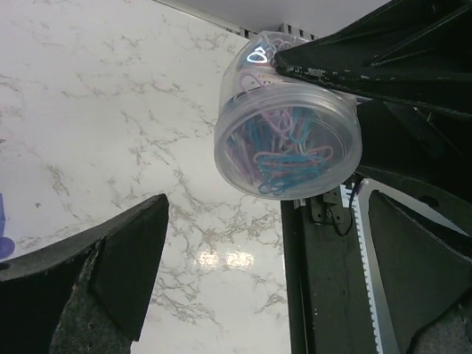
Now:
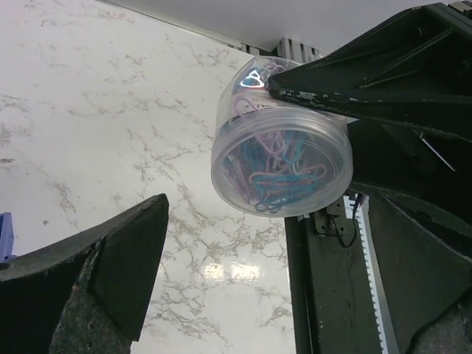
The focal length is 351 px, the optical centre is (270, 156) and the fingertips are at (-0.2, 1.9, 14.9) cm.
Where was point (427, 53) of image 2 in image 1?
[440, 29]
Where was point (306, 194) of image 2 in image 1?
[312, 177]
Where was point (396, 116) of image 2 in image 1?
[409, 95]
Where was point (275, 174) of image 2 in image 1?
[281, 154]
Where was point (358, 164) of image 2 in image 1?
[366, 146]
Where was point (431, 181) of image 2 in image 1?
[439, 165]
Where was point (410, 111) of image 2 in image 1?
[423, 89]
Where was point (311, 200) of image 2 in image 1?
[315, 183]
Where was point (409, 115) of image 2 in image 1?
[422, 94]
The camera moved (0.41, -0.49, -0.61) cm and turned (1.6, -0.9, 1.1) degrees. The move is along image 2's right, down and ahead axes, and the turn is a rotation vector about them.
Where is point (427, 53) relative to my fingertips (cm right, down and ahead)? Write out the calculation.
Match in image 1: (440, 29)
Lens distortion: small
Without the rotation = (440, 29) rotated by (-1.6, 0.9, -1.1) degrees = (443, 36)
Shift in y = 36 − 53 = -17 px
Pixels from centre = 36 − 156 = -120 px
Depth = (focal length × move down − pixels from centre × move ahead) / shift = (351 × (-0.49) − (-120) × (-0.61)) / (-17) = (-171.99 − 73.2) / (-17) = -245.19 / (-17) = 14.4 cm
Right of the camera = (x − centre x) × depth / focal length = (427 − 270) × 14.4 / 351 = 6.4 cm
Down from the camera = (y − centre y) × depth / focal length = (53 − 156) × 14.4 / 351 = -4.2 cm
From the fingertips = (right, down, depth) − fingertips = (6.4, -4.2, 14.4) − (-0.2, 1.9, 14.9) = (6.6, -6.1, -0.5) cm
Would closing now pinch that exact spot? no
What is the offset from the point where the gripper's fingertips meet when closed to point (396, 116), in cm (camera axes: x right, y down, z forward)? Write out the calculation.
Match in image 1: (409, 95)
Lens distortion: small
Without the rotation = (409, 95) rotated by (-1.6, 0.9, -1.1) degrees = (414, 102)
Shift in x = 414 − 396 = 18 px
Pixels from centre = 414 − 270 = 144 px
Depth = (focal length × move right − pixels from centre × move ahead) / shift = (351 × 0.41 − 144 × (-0.61)) / 18 = (143.91 − (-87.84)) / 18 = 231.75 / 18 = 12.9 cm
Right of the camera = (x − centre x) × depth / focal length = (396 − 270) × 12.9 / 351 = 4.6 cm
Down from the camera = (y − centre y) × depth / focal length = (116 − 156) × 12.9 / 351 = -1.5 cm
From the fingertips = (right, down, depth) − fingertips = (4.6, -1.5, 12.9) − (-0.2, 1.9, 14.9) = (4.8, -3.4, -2.0) cm
Would closing now pinch that exact spot? no
